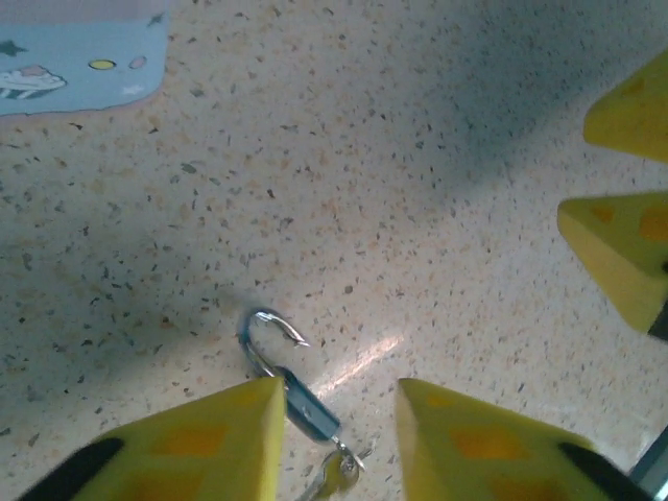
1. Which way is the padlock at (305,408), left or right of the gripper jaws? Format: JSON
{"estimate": "left"}
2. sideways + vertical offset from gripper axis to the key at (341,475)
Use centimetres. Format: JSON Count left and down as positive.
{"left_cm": -0.1, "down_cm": 7.9}
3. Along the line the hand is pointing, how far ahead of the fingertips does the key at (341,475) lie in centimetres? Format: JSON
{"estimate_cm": 3.5}
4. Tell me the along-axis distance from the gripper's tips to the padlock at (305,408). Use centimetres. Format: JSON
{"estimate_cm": 3.2}
